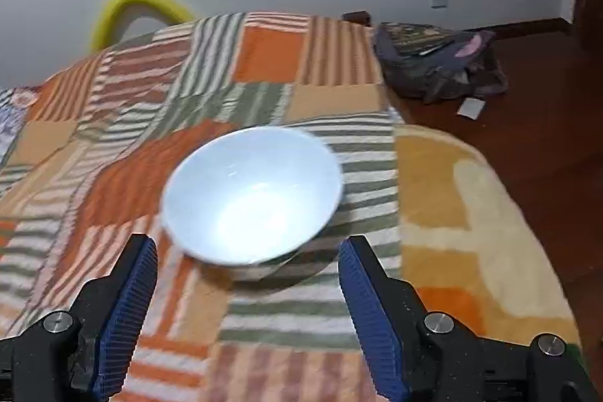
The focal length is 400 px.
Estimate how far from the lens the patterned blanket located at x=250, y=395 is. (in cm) 22.6
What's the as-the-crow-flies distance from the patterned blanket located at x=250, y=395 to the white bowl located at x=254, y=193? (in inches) 7.3
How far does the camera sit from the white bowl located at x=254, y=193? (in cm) 36.7
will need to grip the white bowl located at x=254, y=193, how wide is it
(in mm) 147
